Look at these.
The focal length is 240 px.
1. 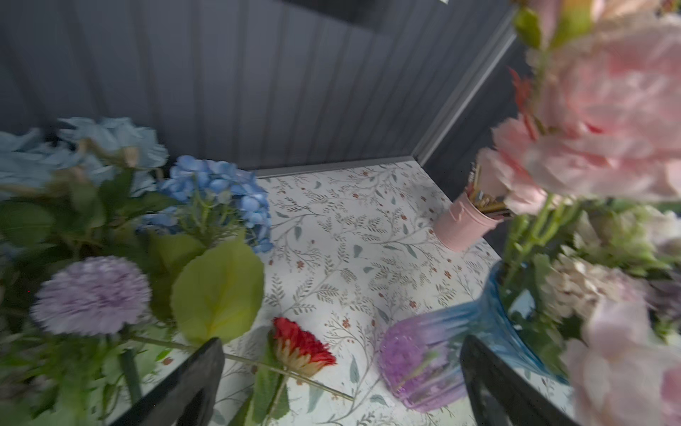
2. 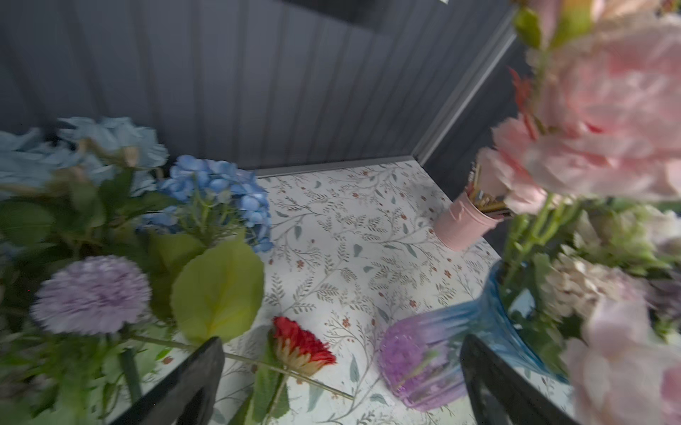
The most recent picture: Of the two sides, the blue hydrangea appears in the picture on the left.
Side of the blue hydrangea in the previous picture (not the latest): left.
